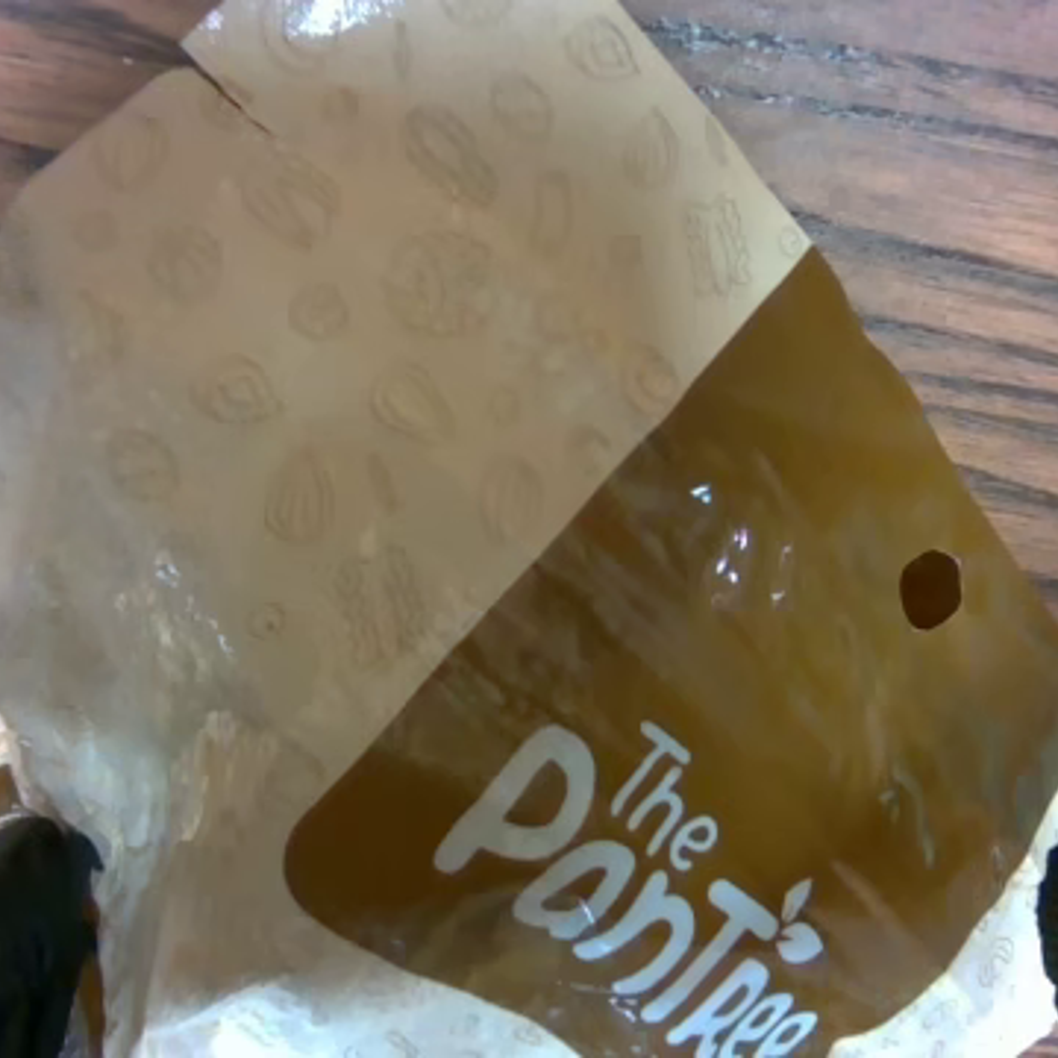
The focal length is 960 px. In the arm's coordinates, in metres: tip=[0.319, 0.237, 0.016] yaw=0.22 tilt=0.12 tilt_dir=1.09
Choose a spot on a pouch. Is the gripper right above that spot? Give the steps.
Pouch: at (536, 589)
Going straight down, the gripper lands at: (583, 874)
Gap right in the image ~ -0.005 m
Gap up in the image ~ 0.036 m
Image right, in the arm's axes = (cos(yaw), sin(yaw)) = (cos(0.22), sin(0.22)) = (0.976, 0.218)
Image up, in the arm's axes = (-sin(yaw), cos(yaw)) = (-0.218, 0.976)
Move = gap right * image right + gap up * image up = -0.005 * (0.976, 0.218) + 0.036 * (-0.218, 0.976) = (-0.013, 0.034) m
Goal = tip + move = (0.319, 0.237) + (-0.013, 0.034) = (0.306, 0.271) m
Distance to move = sqrt((-0.013)**2 + 0.034**2) = 0.036 m
Lined up (within 0.02 m)? 0.036 >= 0.02, so no
